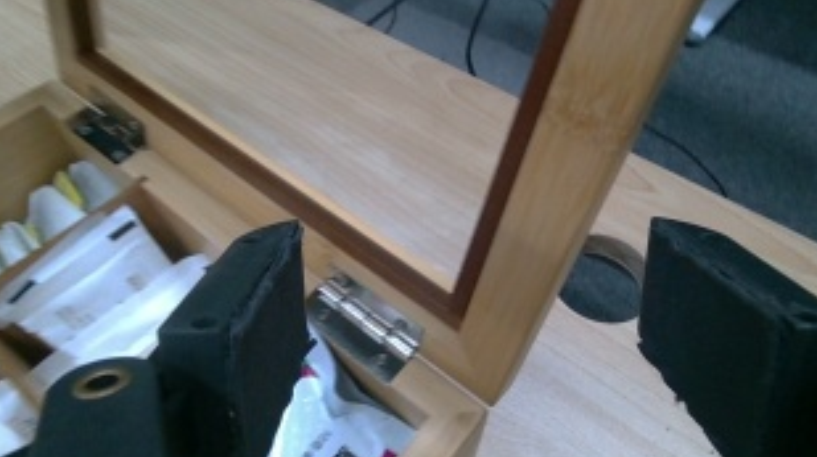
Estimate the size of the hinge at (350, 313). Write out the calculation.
True span ≈ 3.8 cm
Opposite edges: (317, 287), (409, 359)
Span in pixels = sqrt((409 - 317)^2 + (359 - 287)^2) = 117 px
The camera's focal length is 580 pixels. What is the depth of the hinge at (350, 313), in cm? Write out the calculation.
Depth = focal length * true span / span in pixels = 580 * 3.8 / 117 = 18.8 cm
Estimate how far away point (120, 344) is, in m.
0.20
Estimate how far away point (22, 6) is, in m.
0.40
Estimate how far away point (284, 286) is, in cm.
8.6
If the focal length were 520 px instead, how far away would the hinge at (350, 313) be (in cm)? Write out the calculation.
Depth = focal length * true span / span in pixels = 520 * 3.8 / 117 = 16.9 cm
